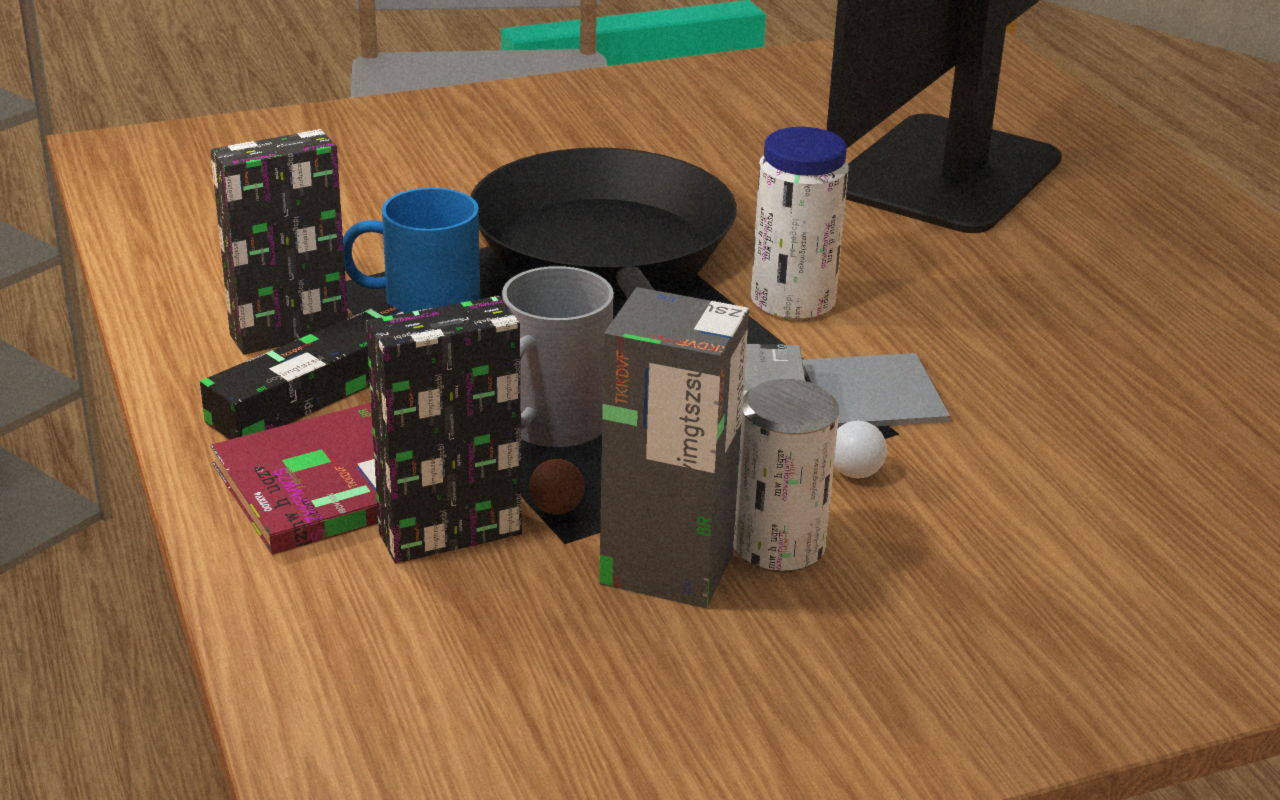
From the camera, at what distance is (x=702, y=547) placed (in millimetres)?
1232

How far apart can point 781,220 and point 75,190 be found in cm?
69.1

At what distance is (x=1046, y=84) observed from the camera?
2.050 m

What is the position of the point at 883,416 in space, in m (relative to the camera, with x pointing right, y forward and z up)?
(0.190, 1.456, -0.013)

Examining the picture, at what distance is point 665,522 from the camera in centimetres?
123.1

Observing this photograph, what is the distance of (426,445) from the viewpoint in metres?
1.250

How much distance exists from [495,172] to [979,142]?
1.549ft

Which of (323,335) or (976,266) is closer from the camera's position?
(323,335)

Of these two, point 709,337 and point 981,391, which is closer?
point 709,337

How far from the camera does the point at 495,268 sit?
1.656m

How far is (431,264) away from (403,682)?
45.3 cm

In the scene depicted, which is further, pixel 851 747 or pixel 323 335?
pixel 323 335

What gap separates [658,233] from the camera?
171.3cm

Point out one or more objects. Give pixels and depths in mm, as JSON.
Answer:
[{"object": "monitor", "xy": [917, 149], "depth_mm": 1872}]

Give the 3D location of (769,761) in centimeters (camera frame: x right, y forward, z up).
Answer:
(7.9, 113.4, -22.0)

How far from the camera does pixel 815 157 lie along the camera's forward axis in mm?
1513

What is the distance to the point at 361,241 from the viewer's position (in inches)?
66.70

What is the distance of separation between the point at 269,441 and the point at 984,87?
78.8cm
